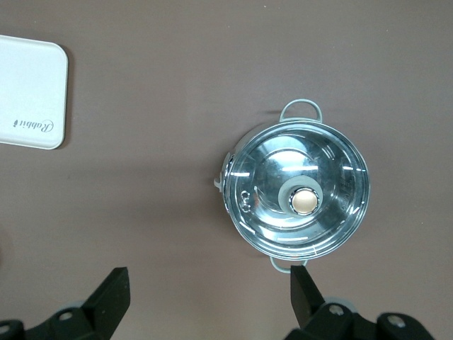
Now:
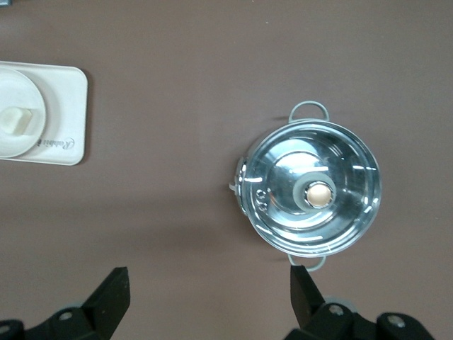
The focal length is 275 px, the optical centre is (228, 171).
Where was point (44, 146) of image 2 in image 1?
[20, 128]
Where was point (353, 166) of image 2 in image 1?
[343, 168]
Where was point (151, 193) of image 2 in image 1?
[133, 182]
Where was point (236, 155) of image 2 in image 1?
[223, 149]
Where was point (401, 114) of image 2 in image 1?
[398, 115]
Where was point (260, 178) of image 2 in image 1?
[248, 173]
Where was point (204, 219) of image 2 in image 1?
[188, 212]
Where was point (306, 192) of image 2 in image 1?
[292, 197]
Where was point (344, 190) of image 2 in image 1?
[331, 194]
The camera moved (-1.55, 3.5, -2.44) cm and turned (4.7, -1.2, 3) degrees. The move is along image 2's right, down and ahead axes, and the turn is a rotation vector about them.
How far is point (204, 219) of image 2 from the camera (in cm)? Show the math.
Same point in image 1: (188, 212)
Lens distortion: small
With the camera's turn undone = (188, 212) rotated by (-4.7, 1.2, -3) degrees = (196, 237)
Disparity in y = 237 - 219 = 18 px
Pixels from centre = 237 - 171 = 66 px
Depth = (focal length × move down - pixels from centre × move ahead) / disparity = (275 × 3.5 - 66 × (-2.44)) / 18 = (962.5 - (-161.04)) / 18 = 1123.54 / 18 = 62.4 cm
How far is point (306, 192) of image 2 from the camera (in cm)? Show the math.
Same point in image 1: (292, 197)
Lens distortion: small
With the camera's turn undone = (292, 197) rotated by (-4.7, 1.2, -3) degrees = (301, 217)
Disparity in y = 217 - 192 = 25 px
Pixels from centre = 217 - 171 = 46 px
Depth = (focal length × move down - pixels from centre × move ahead) / disparity = (275 × 3.5 - 46 × (-2.44)) / 25 = (962.5 - (-112.24)) / 25 = 1074.74 / 25 = 43.0 cm
